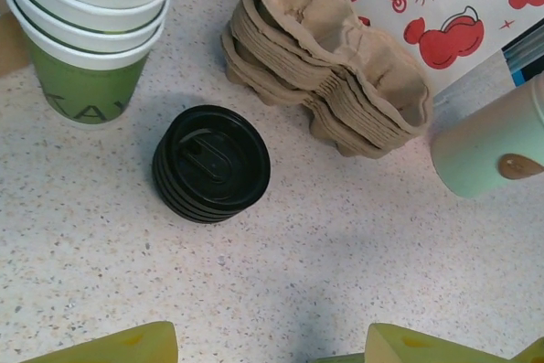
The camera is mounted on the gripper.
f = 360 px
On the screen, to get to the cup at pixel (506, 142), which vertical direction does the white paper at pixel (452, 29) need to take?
down
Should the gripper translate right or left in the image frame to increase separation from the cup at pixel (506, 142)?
left
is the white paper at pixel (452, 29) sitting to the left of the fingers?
no
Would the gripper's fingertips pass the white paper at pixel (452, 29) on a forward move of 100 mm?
no
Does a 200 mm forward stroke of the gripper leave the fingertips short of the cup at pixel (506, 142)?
yes
